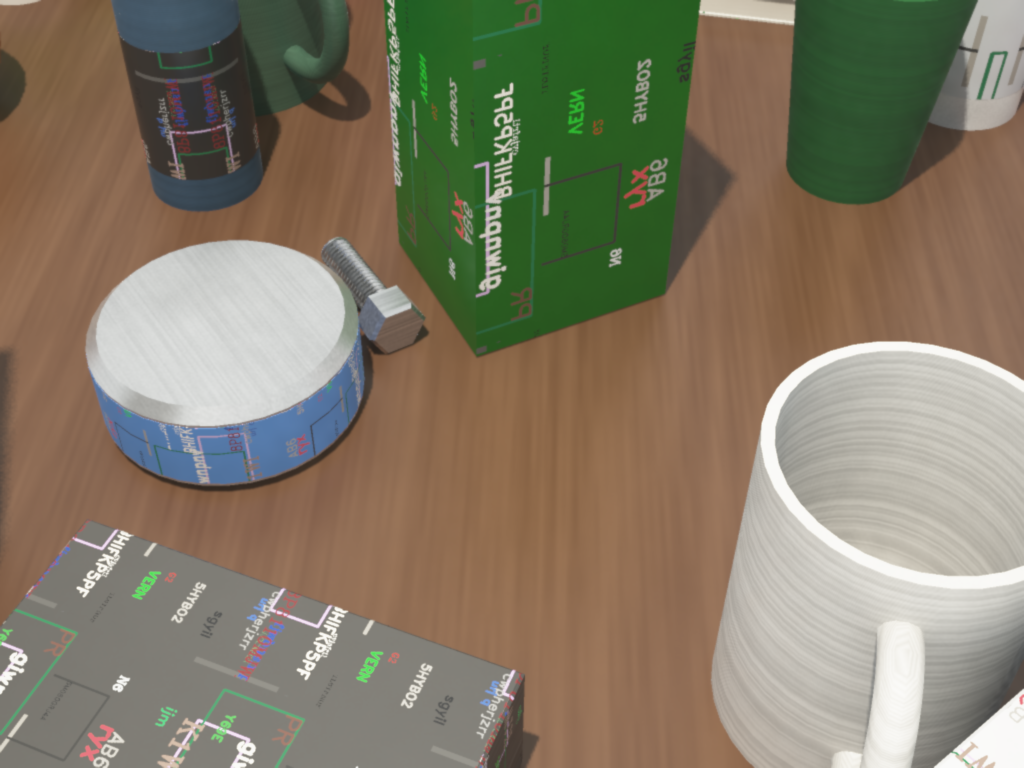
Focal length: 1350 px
Looking through the camera, the surface at (792, 261) is about 49.9 centimeters away.
In camera coordinates, the surface at (572, 234) has a depth of 44.2 centimeters.
Along the camera's viewing axis, the surface at (370, 656) is 32.6 centimeters out.
Judging by eye, the bolt at (373, 298) is 45.4 centimeters from the camera.
